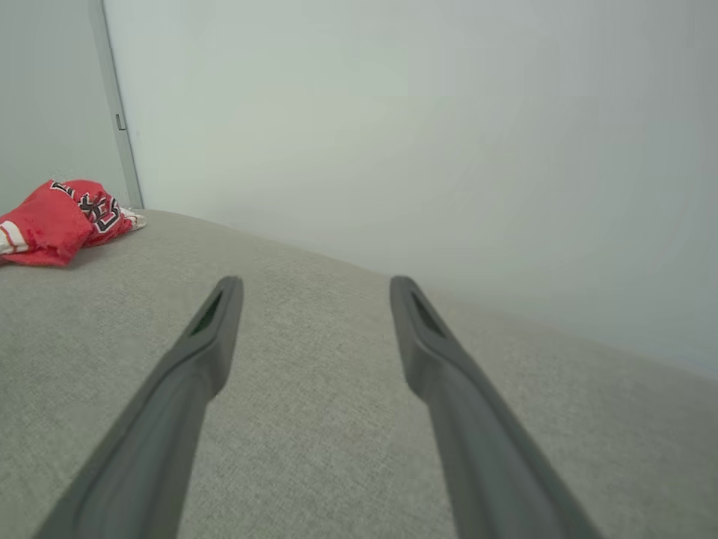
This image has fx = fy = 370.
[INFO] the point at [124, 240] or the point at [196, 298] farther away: the point at [124, 240]
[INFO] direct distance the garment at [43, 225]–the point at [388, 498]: 0.431 metres
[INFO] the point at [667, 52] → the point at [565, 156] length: 0.125 metres
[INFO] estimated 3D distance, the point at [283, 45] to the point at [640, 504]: 0.640 metres
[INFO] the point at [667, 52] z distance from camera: 0.374 metres
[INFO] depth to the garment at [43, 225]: 0.355 metres
